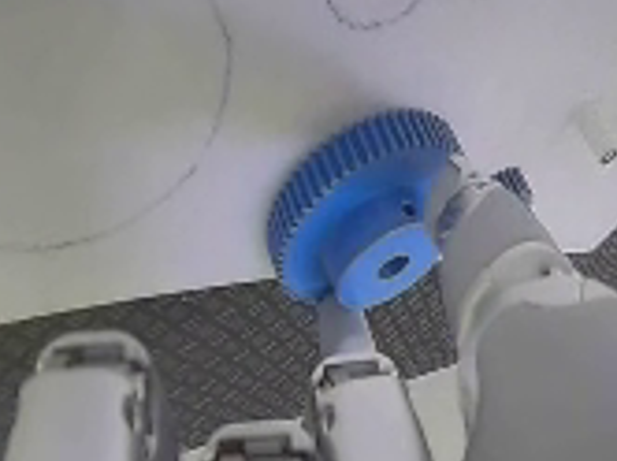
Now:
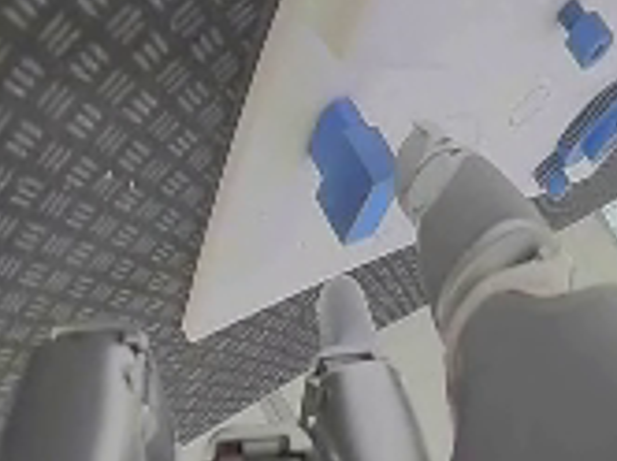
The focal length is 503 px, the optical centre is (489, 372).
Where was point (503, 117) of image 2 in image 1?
out of view
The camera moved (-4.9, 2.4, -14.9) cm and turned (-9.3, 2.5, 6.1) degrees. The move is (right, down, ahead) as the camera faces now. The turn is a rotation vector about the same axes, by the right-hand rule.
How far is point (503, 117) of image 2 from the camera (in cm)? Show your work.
In image 1: out of view, so can't triangulate
Estimated depth ≈ 21.6 cm
